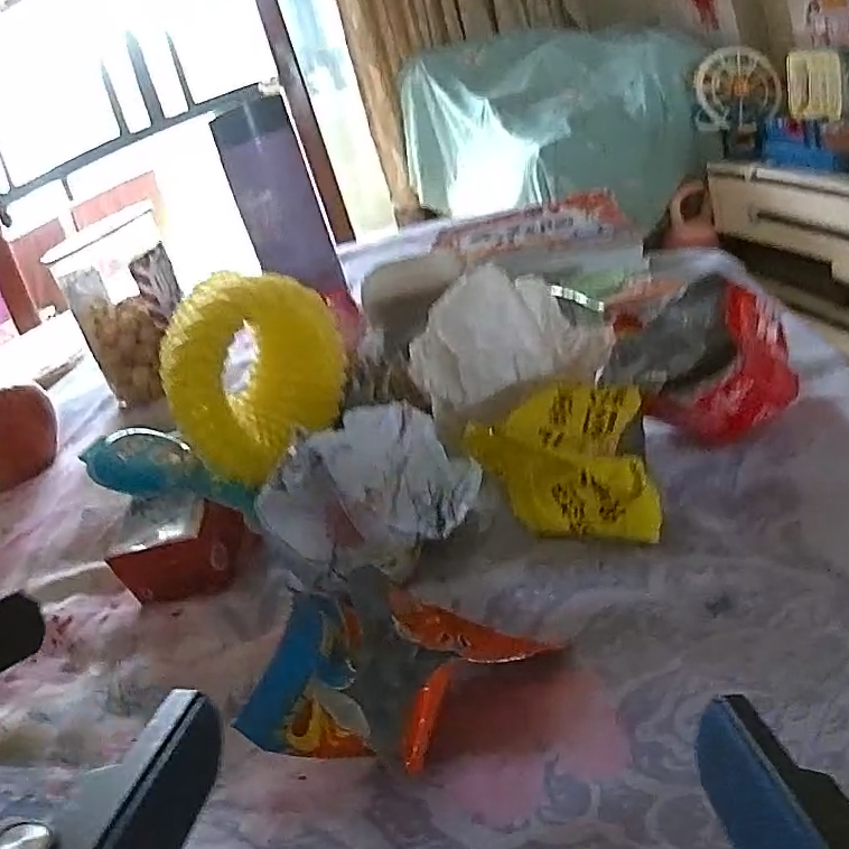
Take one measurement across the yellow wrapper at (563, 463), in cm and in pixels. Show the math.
Real size ≈ 5.1 cm
Edge pixels: (560, 534), (568, 383)
Size in pixels = √((568 − 560)² + (534 − 383)²) = 151 px
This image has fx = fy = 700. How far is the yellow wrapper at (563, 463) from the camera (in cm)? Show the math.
Depth = focal length × real size ÷ size in pixels = 700 × 5.1 ÷ 151 = 23.6 cm
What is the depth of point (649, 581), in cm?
19.9
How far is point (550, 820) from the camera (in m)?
0.15
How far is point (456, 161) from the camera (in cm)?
189.9
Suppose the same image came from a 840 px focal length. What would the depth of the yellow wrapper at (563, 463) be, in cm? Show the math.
Depth = focal length × real size ÷ size in pixels = 840 × 5.1 ÷ 151 = 28.4 cm
